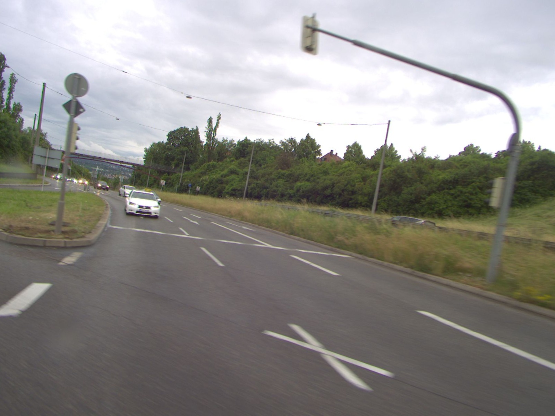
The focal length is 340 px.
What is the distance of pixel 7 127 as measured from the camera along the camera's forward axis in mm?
43346

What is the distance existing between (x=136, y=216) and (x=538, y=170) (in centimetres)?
3454

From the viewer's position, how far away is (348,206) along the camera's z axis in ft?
149

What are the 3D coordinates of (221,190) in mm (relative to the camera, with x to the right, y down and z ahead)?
(-11809, -3617, 71631)

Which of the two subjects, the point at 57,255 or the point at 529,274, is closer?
the point at 57,255

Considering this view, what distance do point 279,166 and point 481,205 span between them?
3988 cm

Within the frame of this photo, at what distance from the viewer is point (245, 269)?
29.2ft

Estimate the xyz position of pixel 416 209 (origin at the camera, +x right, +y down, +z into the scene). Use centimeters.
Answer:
(1449, 14, 3629)

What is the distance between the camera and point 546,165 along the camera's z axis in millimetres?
31564

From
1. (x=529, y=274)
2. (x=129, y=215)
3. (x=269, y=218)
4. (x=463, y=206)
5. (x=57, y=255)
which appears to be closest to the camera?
(x=57, y=255)

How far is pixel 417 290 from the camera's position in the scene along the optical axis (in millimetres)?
9008

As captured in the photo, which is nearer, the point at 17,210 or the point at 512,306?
the point at 512,306

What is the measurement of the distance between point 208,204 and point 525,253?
102 ft

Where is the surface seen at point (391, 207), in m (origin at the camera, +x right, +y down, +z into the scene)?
(12.88, 0.00, 39.03)

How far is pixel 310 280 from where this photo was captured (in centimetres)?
844

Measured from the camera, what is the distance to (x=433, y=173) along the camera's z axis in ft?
124

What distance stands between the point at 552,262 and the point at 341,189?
36.0 m

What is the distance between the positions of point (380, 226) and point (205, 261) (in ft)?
31.4

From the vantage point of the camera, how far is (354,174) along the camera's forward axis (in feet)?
162

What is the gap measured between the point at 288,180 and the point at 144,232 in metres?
48.8

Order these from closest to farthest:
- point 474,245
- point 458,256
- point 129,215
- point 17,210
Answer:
point 458,256 → point 474,245 → point 17,210 → point 129,215

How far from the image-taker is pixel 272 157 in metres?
78.8

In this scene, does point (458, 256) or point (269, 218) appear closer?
point (458, 256)
